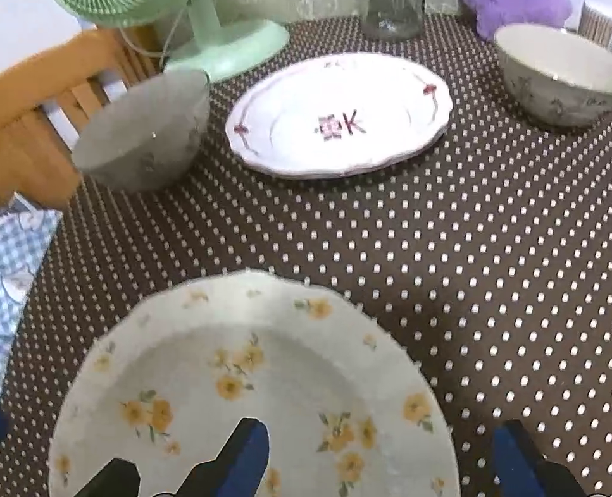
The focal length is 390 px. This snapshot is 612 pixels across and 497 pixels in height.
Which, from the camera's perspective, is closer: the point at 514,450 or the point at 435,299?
the point at 514,450

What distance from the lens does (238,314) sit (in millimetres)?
182

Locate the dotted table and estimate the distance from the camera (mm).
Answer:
[573, 302], 185 mm

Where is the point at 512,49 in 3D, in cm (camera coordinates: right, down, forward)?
(16.2, -18.1, 27.1)

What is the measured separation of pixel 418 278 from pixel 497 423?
0.093 meters

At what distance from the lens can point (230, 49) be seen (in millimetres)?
435

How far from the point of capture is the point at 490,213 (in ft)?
0.767

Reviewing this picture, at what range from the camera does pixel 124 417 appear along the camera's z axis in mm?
175

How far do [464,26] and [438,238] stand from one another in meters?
0.373

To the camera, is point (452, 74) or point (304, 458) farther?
point (452, 74)

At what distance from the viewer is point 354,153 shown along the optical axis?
28.3 cm

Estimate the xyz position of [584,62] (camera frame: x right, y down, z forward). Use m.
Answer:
(0.235, -0.187, 0.260)

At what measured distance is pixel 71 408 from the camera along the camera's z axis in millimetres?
175

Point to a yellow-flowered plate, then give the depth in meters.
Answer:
[280,459], 0.163 meters

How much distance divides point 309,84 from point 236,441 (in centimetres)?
31.6

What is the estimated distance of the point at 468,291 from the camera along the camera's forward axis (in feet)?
0.670

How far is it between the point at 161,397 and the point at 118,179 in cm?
16.3

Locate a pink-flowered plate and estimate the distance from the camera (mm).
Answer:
[337,118], 315 mm

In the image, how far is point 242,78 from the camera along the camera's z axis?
0.418 meters

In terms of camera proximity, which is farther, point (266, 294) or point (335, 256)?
point (335, 256)
